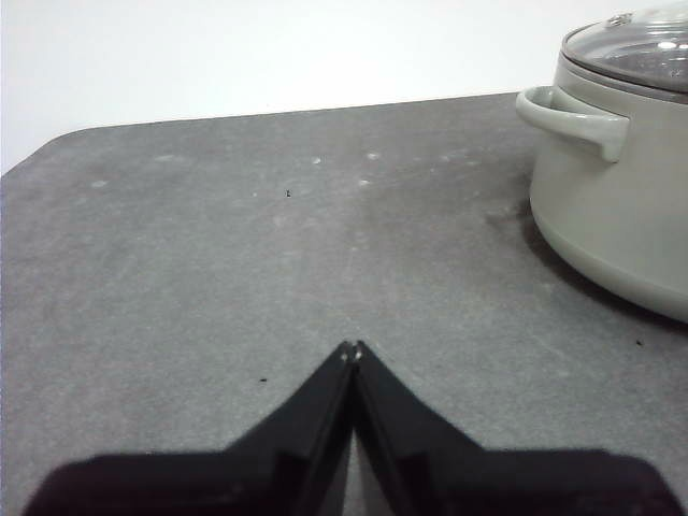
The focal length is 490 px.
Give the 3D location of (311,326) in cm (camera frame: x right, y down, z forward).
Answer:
(-2.6, 4.3, 31.1)

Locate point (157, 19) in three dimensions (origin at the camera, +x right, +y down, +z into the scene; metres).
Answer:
(-0.251, -0.309, 0.634)

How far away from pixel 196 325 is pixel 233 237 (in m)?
0.11

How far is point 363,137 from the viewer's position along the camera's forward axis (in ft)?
1.97

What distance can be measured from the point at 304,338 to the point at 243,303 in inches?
2.28

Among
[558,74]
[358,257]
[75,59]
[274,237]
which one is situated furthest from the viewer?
[75,59]

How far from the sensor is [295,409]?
0.09 metres

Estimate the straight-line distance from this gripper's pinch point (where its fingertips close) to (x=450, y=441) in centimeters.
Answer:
5.4

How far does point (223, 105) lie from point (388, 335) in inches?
20.59

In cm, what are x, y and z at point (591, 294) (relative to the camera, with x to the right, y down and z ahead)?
(15.8, 2.3, 32.3)

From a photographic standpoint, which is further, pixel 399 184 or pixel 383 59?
pixel 383 59

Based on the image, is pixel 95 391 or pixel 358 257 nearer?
pixel 95 391

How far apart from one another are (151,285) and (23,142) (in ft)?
1.65

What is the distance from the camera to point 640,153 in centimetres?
25.2

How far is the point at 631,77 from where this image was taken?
0.25m

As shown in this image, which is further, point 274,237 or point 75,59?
point 75,59

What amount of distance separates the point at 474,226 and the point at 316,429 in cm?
34.1

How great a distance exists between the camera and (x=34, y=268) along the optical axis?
38.9 centimetres

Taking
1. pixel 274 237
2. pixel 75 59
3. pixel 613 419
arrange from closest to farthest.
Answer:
1. pixel 613 419
2. pixel 274 237
3. pixel 75 59

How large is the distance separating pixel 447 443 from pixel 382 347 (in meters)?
0.21

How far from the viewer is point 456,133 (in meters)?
0.59

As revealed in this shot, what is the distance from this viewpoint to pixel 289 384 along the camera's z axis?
27.2cm

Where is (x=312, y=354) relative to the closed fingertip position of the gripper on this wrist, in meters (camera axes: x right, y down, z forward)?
(-0.024, 0.030, 0.158)

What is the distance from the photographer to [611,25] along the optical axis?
35.2 centimetres

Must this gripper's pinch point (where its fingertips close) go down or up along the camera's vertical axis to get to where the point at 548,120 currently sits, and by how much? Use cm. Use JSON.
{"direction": "up", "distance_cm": 10.2}

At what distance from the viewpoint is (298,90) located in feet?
2.30

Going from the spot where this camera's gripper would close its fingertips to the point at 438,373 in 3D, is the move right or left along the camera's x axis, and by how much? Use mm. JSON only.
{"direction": "right", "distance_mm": 48}
